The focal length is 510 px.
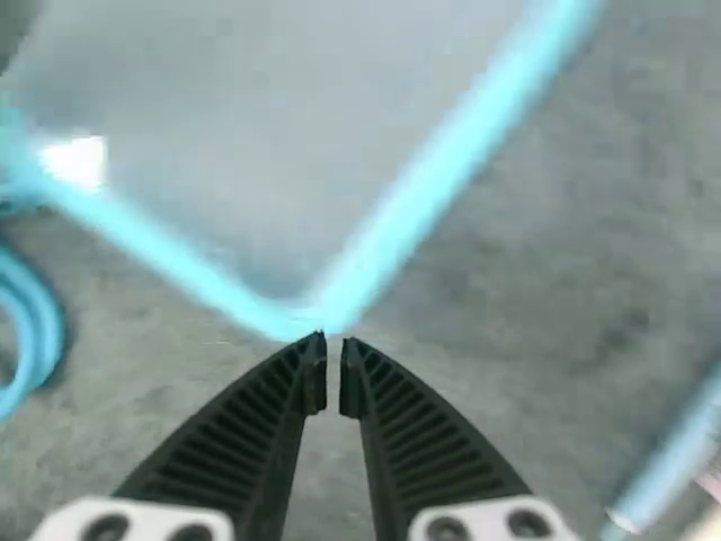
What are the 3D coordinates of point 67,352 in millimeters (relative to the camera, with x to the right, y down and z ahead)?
(-108, 29, 181)

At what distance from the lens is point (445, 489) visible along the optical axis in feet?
0.277

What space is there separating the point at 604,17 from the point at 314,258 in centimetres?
13.1

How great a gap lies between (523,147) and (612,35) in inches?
1.91

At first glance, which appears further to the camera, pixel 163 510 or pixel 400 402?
pixel 400 402

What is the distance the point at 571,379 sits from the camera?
19.9 cm

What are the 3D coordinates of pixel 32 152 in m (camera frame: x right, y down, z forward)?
(-0.112, -0.039, 0.168)

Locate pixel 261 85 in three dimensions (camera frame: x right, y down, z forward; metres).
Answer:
(-0.037, -0.062, 0.171)

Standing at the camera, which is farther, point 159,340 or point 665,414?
point 665,414

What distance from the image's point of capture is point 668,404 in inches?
8.06

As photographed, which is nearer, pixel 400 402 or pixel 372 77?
pixel 400 402

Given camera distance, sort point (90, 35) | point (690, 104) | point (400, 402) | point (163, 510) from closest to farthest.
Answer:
1. point (163, 510)
2. point (400, 402)
3. point (90, 35)
4. point (690, 104)

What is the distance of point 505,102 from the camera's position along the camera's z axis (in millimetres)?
179

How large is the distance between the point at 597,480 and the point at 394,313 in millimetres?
111

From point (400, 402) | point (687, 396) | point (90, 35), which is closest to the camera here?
point (400, 402)

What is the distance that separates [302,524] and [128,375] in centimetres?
8.8

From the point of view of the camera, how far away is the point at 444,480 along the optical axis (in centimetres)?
8.6

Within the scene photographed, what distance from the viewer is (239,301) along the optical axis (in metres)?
0.183

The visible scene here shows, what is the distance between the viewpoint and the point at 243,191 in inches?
6.94

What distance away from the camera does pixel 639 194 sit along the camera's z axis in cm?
18.8

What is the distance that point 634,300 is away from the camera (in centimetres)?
19.5

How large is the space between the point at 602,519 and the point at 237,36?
9.16 inches

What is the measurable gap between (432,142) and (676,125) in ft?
0.296
